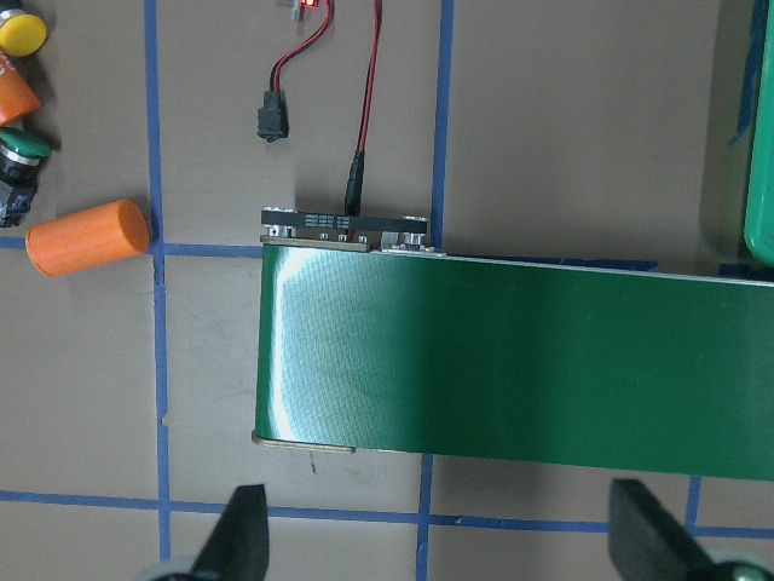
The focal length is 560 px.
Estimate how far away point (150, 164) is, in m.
0.474
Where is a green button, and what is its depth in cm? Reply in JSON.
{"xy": [26, 144], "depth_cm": 44.8}
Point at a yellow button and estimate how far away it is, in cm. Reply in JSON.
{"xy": [22, 33], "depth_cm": 43.7}
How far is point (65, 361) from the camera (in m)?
0.503
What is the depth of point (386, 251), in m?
0.407
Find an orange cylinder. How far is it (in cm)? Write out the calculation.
Location: (109, 233)
Opposite edges: (79, 211), (95, 265)
Size in the image = √((95 − 79)² + (265 − 211)²) = 56 px
True size ≈ 4.4 cm
Depth = focal length × true size / size in the image = 560 × 4.4 / 56 = 44.0 cm
